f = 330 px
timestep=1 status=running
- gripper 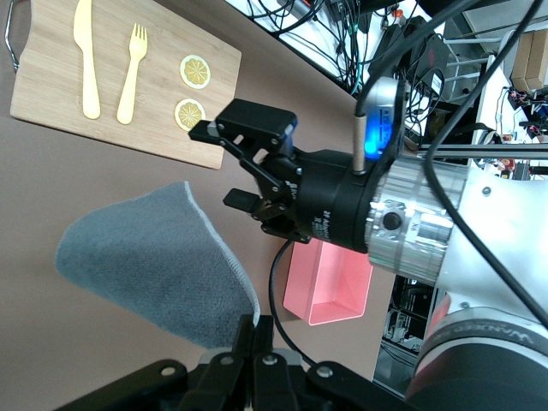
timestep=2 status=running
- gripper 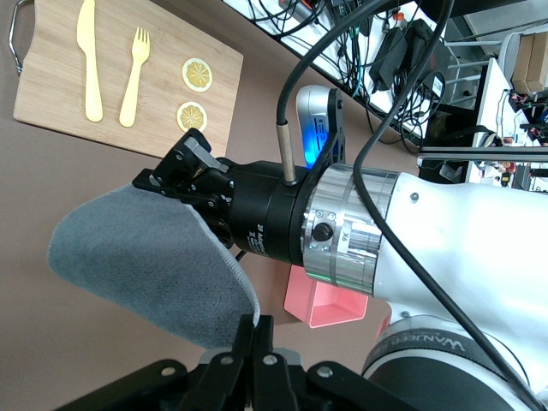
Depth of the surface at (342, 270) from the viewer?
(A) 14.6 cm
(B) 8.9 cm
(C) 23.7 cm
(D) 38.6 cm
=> C
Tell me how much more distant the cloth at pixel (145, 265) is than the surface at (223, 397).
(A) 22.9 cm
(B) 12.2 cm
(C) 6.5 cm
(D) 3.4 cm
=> B
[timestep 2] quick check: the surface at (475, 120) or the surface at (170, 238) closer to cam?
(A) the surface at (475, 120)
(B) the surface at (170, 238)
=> B
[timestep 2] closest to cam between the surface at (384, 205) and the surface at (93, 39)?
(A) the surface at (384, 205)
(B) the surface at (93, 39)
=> A
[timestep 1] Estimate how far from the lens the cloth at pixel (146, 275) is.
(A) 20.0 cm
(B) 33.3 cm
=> A
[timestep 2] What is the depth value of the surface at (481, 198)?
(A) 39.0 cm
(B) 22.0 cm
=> B
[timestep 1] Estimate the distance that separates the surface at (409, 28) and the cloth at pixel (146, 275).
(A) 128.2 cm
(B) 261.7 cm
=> A
